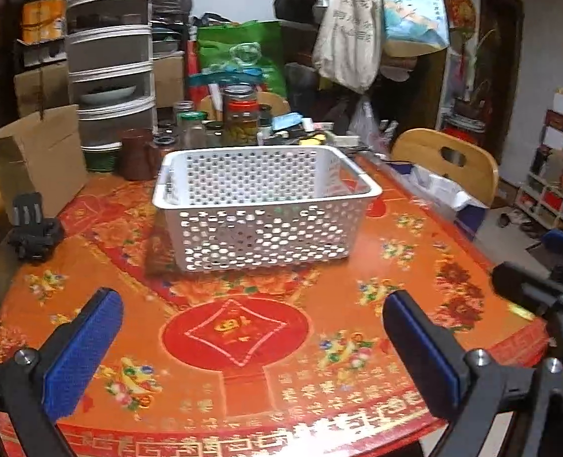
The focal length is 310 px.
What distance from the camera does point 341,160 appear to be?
1.694 feet

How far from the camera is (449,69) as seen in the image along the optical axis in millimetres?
1903

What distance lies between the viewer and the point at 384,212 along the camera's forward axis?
0.62 meters

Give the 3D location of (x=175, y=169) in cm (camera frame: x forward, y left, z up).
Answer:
(49.7, 18.1, 10.1)

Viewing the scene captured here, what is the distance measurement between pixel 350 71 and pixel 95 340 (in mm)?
1102

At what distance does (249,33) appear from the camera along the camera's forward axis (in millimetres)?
1092

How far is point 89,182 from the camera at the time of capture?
65.0cm

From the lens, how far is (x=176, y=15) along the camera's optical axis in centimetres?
93.5

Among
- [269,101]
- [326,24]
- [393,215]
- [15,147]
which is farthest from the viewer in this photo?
[269,101]

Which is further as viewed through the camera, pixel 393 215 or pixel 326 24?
pixel 326 24

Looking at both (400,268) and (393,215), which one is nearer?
(400,268)

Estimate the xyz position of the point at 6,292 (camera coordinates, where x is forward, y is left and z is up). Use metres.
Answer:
(0.328, 0.422, -0.115)

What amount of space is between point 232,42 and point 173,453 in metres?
1.35

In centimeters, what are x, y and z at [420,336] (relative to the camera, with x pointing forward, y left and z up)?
(9.0, -4.6, -3.6)

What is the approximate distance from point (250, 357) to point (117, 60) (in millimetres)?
701

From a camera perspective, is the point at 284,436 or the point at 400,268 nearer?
the point at 284,436

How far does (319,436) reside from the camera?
252 millimetres

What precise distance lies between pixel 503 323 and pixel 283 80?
1259 mm

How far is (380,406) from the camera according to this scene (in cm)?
28.0

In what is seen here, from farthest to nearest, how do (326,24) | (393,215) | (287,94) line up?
(287,94), (326,24), (393,215)

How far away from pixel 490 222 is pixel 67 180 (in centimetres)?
283.3

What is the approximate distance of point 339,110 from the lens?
1.18 metres

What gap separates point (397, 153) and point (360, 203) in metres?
0.66
